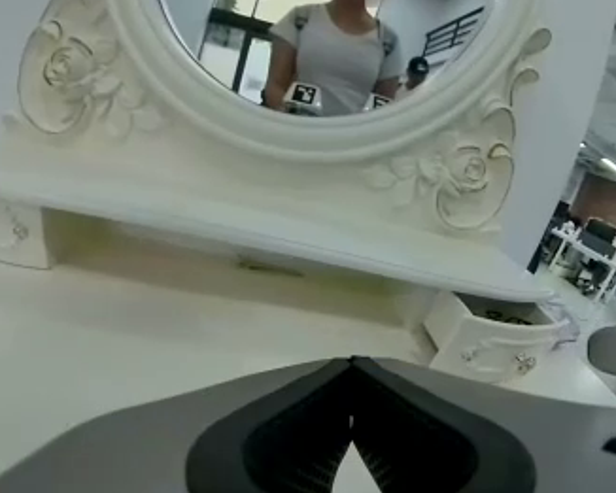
Find the real distance, not the image one, between point (99,82) and point (171,299). Use millimetres. -> 251
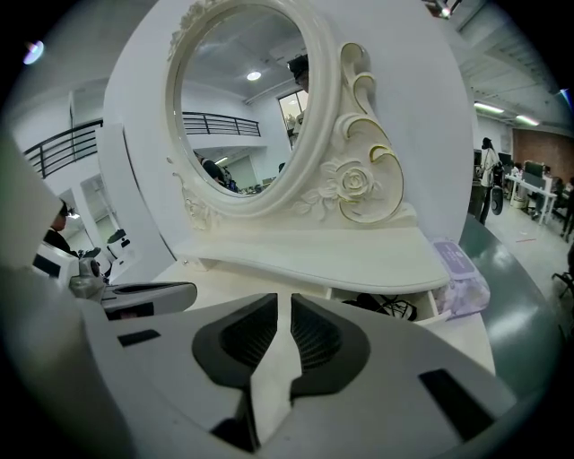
Find the real distance, not the image one, between point (222,195) and point (327,187). Use millimetres. -> 292
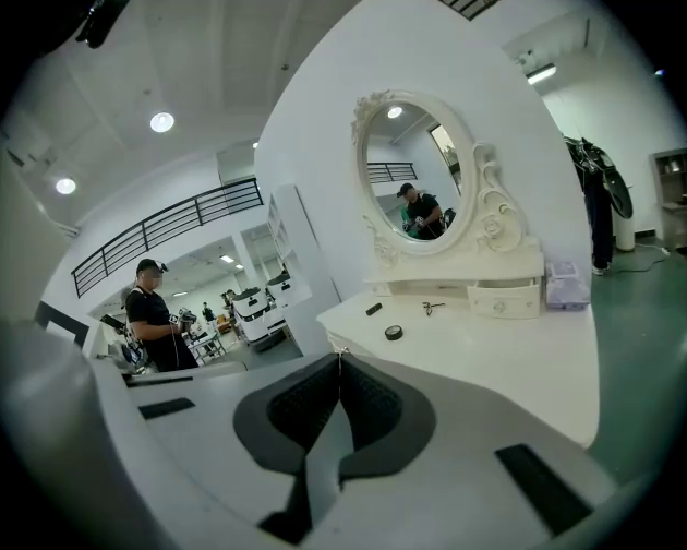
Find the real distance, not the image one, between point (197,195) and point (258,237). Use millimetres. -> 1914
